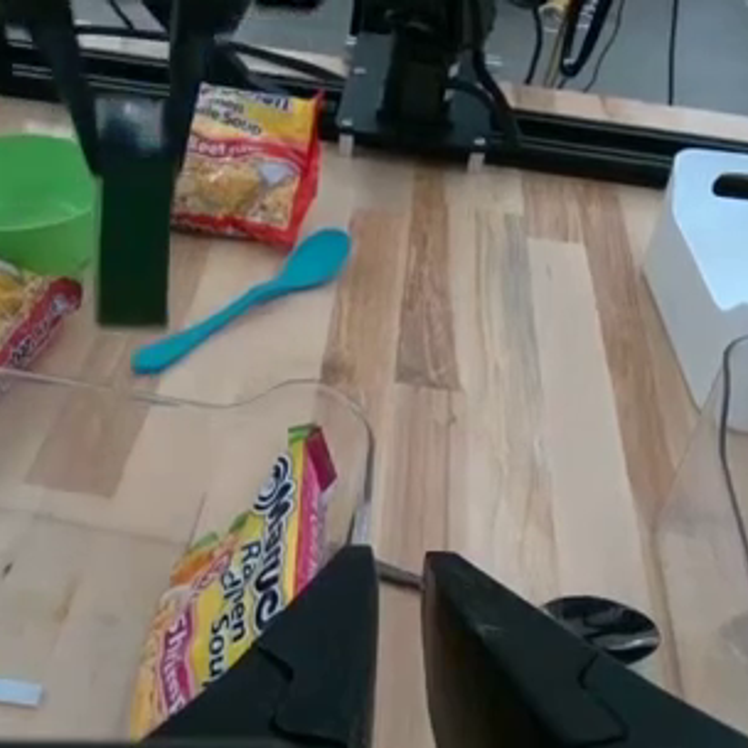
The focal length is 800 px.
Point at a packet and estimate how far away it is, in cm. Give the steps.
Location: (247, 567)
Edges: (134, 699), (334, 465)
Apparent size = √((334 − 134)² + (699 − 465)²) = 308 px
Real size ≈ 10.8 cm
Depth = focal length × real size ÷ apparent size = 800 × 10.8 ÷ 308 = 28.1 cm
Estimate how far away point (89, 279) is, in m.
0.51
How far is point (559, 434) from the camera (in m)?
0.45
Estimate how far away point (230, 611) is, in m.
0.26
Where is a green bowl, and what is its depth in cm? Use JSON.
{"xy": [8, 188], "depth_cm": 53.5}
